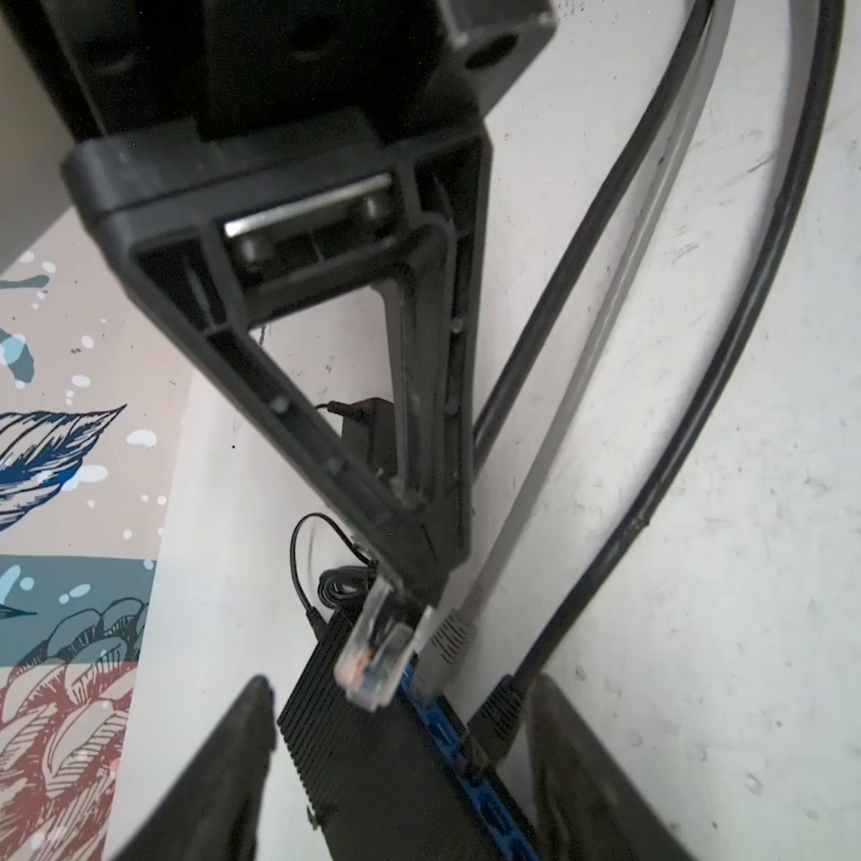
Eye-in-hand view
(1) To end up at the plug at (374,654), does the switch at (363,751) have to move farther from the camera or closer to it?
Solution: closer
(2) In the frame, is the switch at (363,751) left or right of the gripper jaws?
Solution: left
